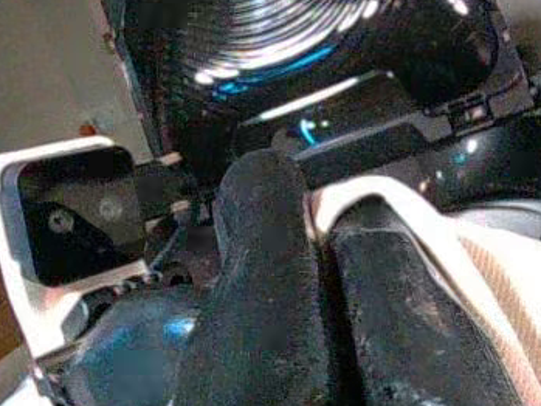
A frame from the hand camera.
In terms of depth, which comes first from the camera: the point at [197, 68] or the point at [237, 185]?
The point at [237, 185]
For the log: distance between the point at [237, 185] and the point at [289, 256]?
22 mm
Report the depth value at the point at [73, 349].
194 mm
